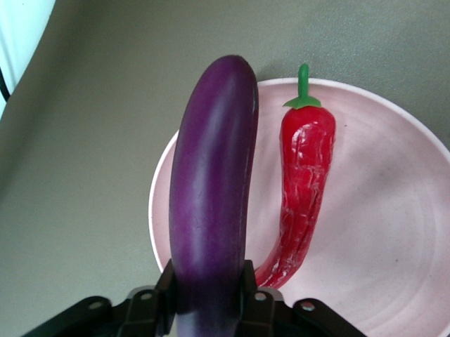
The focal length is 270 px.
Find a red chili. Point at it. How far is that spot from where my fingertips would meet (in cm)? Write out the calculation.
Where the fingertips would meet: pixel (210, 274), depth ≈ 16.4 cm
Red chili: pixel (301, 193), depth ≈ 16.0 cm
Forward = object depth - fingertip depth = 16.0 - 16.4 = -0.4 cm
Right of the fingertips ≈ 5.4 cm
Down from the fingertips ≈ -4.9 cm
Total distance = sqrt(forward^2 + right^2 + down^2) = sqrt((-0.4)^2 + 5.4^2 + (-4.9)^2) = 7.3 cm
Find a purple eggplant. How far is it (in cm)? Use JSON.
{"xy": [211, 203], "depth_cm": 11.3}
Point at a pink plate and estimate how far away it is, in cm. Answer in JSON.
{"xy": [394, 232], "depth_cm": 16.8}
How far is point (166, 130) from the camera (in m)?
0.213
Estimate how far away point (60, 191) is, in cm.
26.6
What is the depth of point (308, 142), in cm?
15.1
